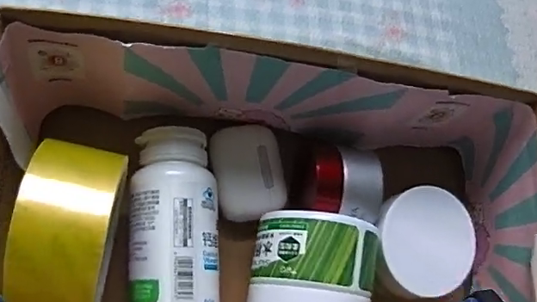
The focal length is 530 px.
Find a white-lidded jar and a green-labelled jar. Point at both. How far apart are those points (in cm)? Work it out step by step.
White-lidded jar: at (426, 243), depth: about 29.9 cm
Green-labelled jar: at (309, 256), depth: about 26.2 cm
Offset in the image plane: about 7.7 cm
Depth offset = 29.9 - 26.2 = 3.7 cm
Straight-line distance = sqrt(offset in the image plane^2 + depth offset^2) = sqrt(7.7^2 + 3.7^2) = 8.5 cm
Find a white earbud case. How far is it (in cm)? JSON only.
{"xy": [249, 174], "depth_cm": 31.6}
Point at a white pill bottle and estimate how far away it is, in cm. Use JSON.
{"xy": [173, 233], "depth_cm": 26.7}
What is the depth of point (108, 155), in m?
0.250
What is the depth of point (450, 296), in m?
0.333
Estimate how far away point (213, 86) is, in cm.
29.1
